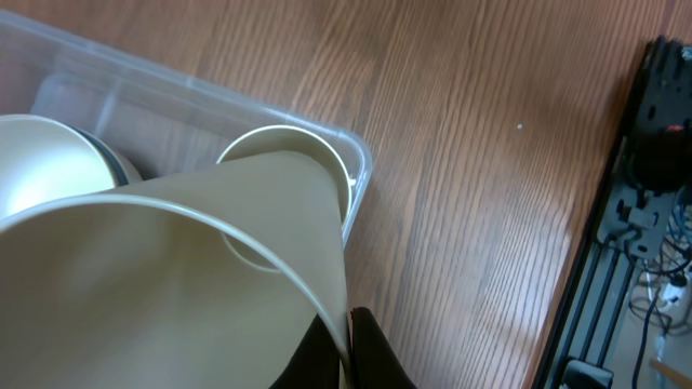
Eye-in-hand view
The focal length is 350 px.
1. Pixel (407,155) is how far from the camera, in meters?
0.404 metres
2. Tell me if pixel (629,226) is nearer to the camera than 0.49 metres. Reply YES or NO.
YES
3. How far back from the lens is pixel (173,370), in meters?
0.126 metres
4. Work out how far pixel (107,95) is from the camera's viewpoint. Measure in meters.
0.395 metres
